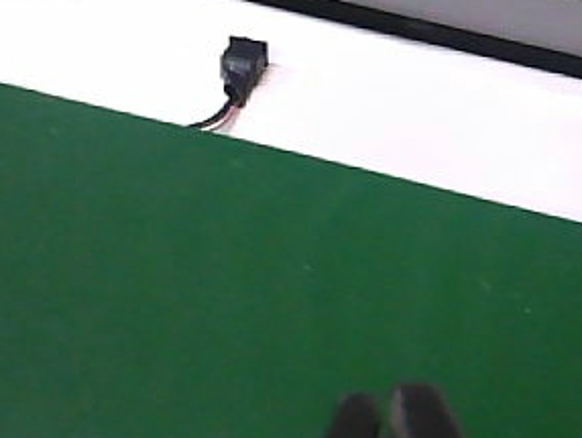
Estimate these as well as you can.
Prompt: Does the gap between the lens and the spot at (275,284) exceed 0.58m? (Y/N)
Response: N.

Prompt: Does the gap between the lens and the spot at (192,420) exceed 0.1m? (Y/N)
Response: Y.

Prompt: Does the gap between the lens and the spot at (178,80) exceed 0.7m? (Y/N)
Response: N.

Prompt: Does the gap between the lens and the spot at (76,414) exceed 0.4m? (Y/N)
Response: N.

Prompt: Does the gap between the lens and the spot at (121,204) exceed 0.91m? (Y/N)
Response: N.

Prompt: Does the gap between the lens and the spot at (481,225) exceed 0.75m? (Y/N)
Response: N.

